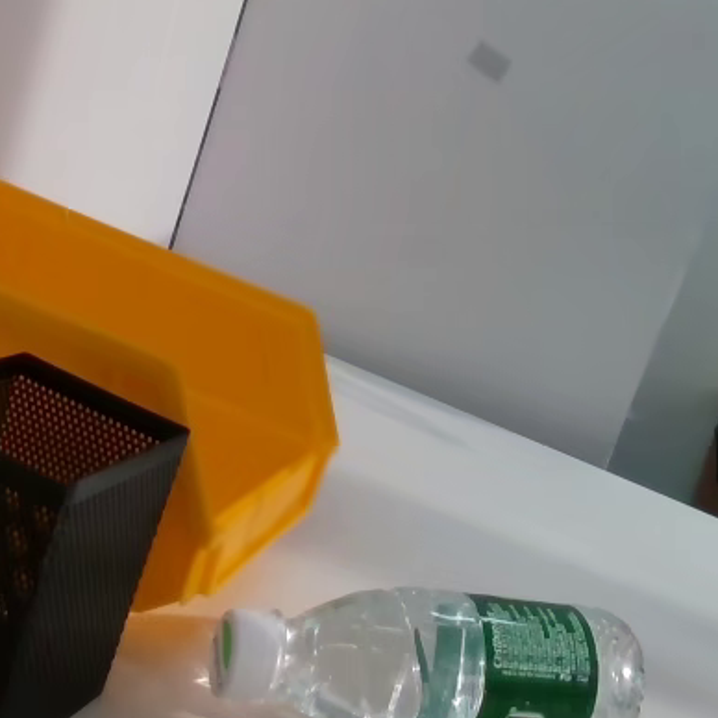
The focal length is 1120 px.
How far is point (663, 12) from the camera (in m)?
0.85
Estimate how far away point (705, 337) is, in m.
2.91
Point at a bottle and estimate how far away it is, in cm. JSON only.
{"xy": [404, 663], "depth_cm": 42.8}
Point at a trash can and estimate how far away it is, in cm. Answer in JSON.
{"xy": [17, 520], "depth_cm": 33.3}
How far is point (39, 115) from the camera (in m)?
0.68
